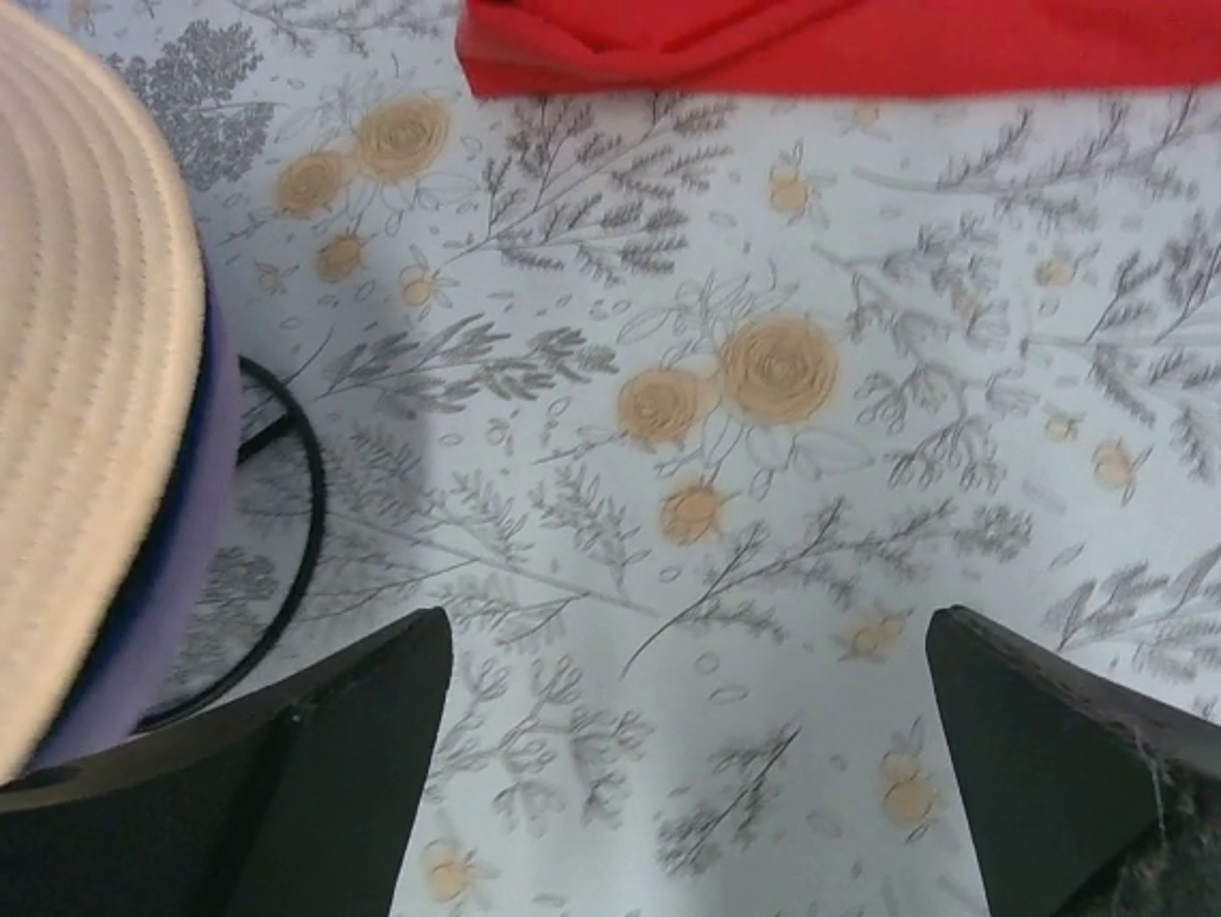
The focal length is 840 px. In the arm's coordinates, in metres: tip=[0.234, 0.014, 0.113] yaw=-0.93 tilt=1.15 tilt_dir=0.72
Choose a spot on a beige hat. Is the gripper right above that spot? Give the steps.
Beige hat: pixel (101, 288)
Spot straight below the gripper: (753, 681)
Error right in the picture ≈ -0.123 m
Error up in the picture ≈ 0.071 m
Picture right, in the arm's axes = (cos(yaw), sin(yaw)) = (cos(-0.93), sin(-0.93)) = (0.598, -0.802)
Picture up, in the arm's axes = (-sin(yaw), cos(yaw)) = (0.802, 0.598)
Move = error right · picture right + error up · picture up = -0.123 · (0.598, -0.802) + 0.071 · (0.802, 0.598) = (-0.017, 0.141) m
Goal = tip + move = (0.234, 0.014) + (-0.017, 0.141) = (0.217, 0.155) m
Distance to move = √((-0.017)² + 0.141²) = 0.142 m
Lined up (within 0.02 m)? 0.142 ≥ 0.02, so no
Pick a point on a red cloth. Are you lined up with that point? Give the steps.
Red cloth: pixel (802, 48)
Spot straight below the gripper: (753, 681)
Error right in the picture ≈ 0.022 m
Error up in the picture ≈ 0.219 m
Picture right, in the arm's axes = (cos(yaw), sin(yaw)) = (cos(-0.93), sin(-0.93)) = (0.598, -0.802)
Picture up, in the arm's axes = (-sin(yaw), cos(yaw)) = (0.802, 0.598)
Move = error right · picture right + error up · picture up = 0.022 · (0.598, -0.802) + 0.219 · (0.802, 0.598) = (0.189, 0.113) m
Goal = tip + move = (0.234, 0.014) + (0.189, 0.113) = (0.423, 0.127) m
Distance to move = √(0.189² + 0.113²) = 0.220 m
Lined up (within 0.02 m)? 0.220 ≥ 0.02, so no
